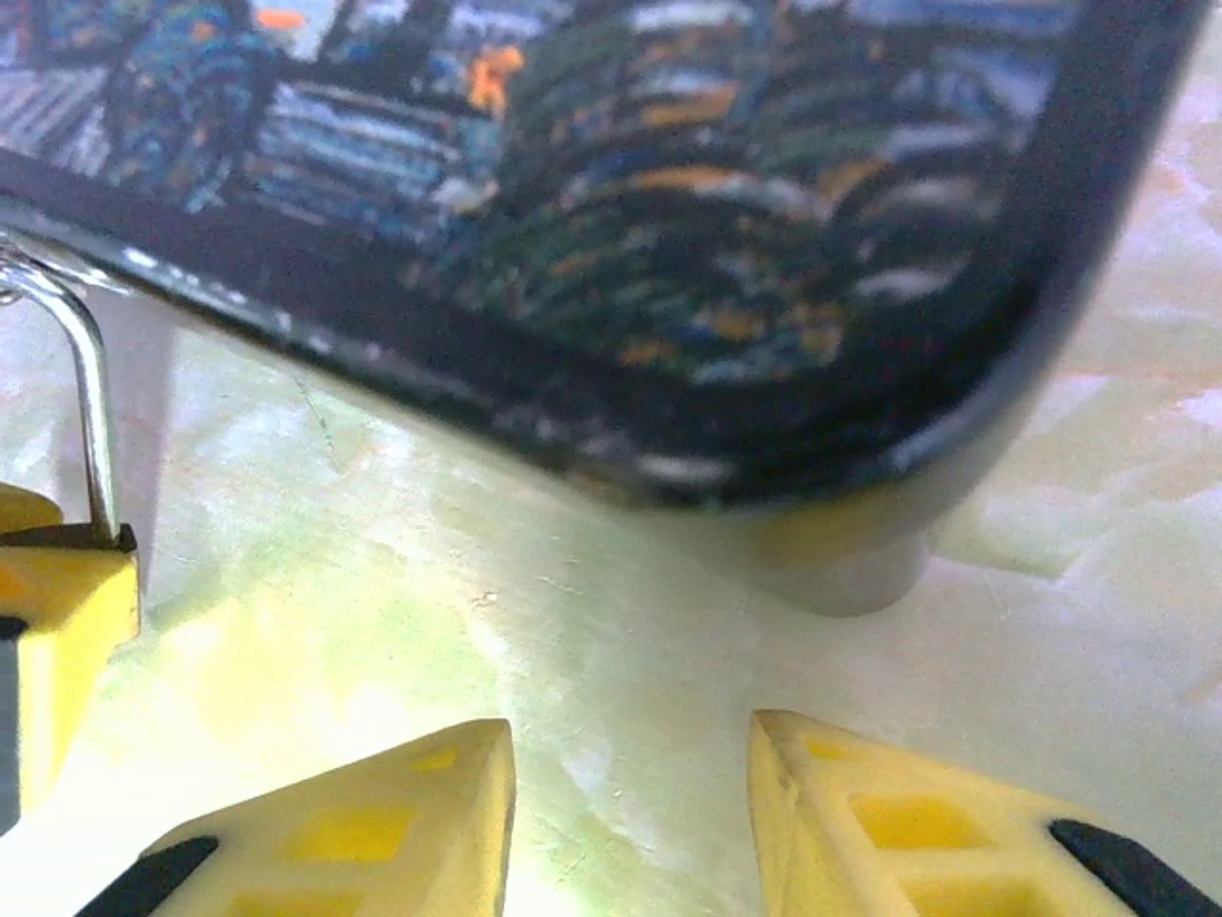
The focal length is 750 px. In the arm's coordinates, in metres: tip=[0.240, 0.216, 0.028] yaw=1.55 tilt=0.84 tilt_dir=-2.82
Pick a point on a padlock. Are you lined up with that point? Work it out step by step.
Padlock: at (69, 577)
Going straight down, the gripper lands at: (672, 746)
Gap right in the image ~ -0.089 m
Gap up in the image ~ 0.026 m
Image right, in the arm's axes = (cos(yaw), sin(yaw)) = (cos(1.55), sin(1.55)) = (0.021, 1.000)
Image up, in the arm's axes = (-sin(yaw), cos(yaw)) = (-1.000, 0.021)
Move = gap right * image right + gap up * image up = -0.089 * (0.021, 1.000) + 0.026 * (-1.000, 0.021) = (-0.028, -0.088) m
Goal = tip + move = (0.240, 0.216) + (-0.028, -0.088) = (0.212, 0.128) m
Length of the move = sqrt((-0.028)**2 + (-0.088)**2) = 0.092 m
Lined up (within 0.02 m)? 0.092 >= 0.02, so no
